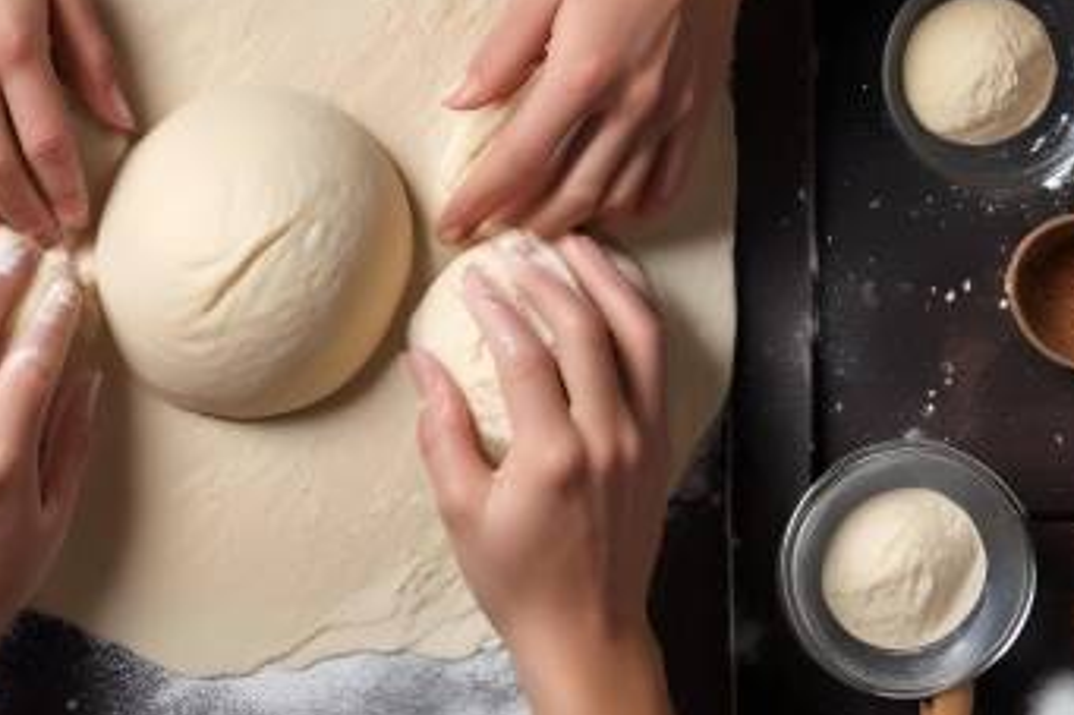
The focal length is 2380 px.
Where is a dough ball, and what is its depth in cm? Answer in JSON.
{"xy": [253, 253], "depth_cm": 107.1}
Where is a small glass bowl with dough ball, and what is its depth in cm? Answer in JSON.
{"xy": [908, 568], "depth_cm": 113.4}
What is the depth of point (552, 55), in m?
1.09
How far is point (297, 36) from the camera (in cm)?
114.9
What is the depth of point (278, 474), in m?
1.14
